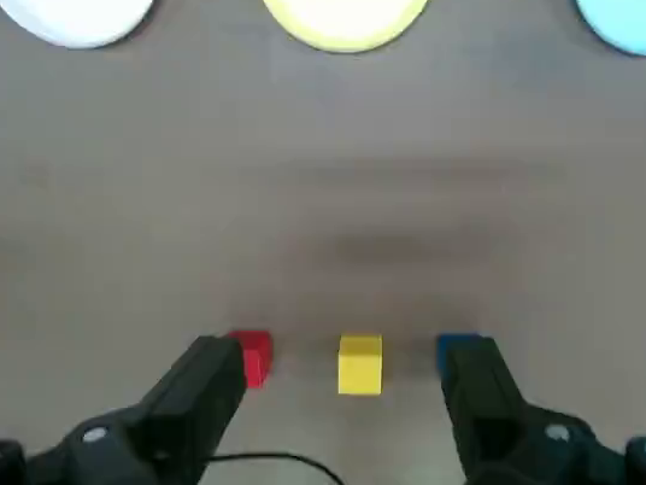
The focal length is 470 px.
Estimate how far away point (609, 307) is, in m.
0.558
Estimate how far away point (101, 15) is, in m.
0.477
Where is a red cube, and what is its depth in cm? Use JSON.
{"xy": [253, 356], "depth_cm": 52.0}
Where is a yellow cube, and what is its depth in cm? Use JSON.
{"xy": [358, 366], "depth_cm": 52.4}
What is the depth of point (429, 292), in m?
0.554
